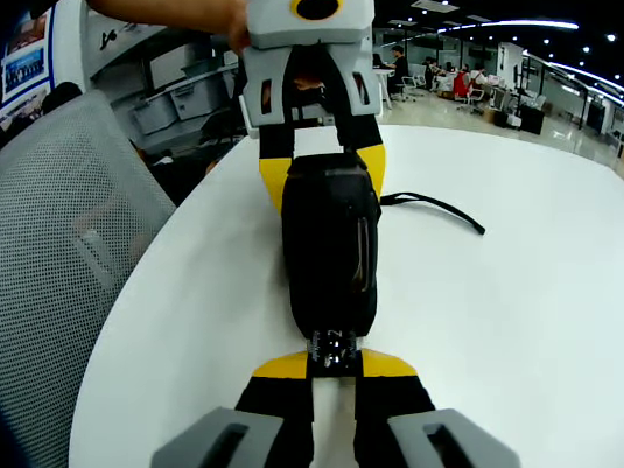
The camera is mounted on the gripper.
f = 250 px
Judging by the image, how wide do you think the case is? 4.1 cm
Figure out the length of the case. 8.6 cm
